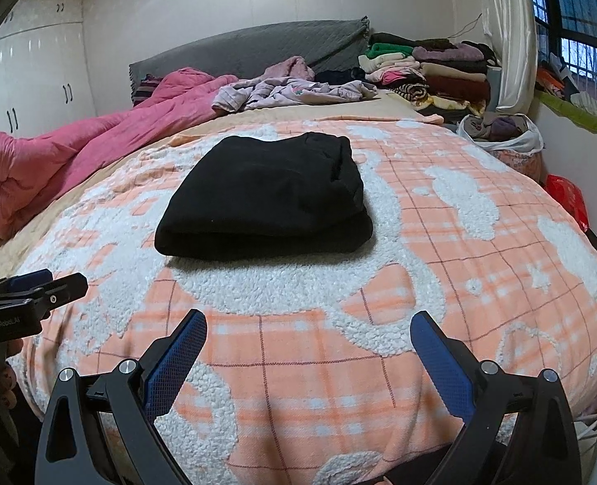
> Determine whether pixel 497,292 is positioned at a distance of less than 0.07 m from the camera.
no
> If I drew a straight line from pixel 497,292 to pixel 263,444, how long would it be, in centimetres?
about 21.1 cm
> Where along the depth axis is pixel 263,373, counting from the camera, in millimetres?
about 150 mm
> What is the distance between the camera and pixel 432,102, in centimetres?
about 126.0 cm
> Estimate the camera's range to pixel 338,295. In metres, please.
about 0.188 m
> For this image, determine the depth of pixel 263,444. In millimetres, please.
about 115 mm
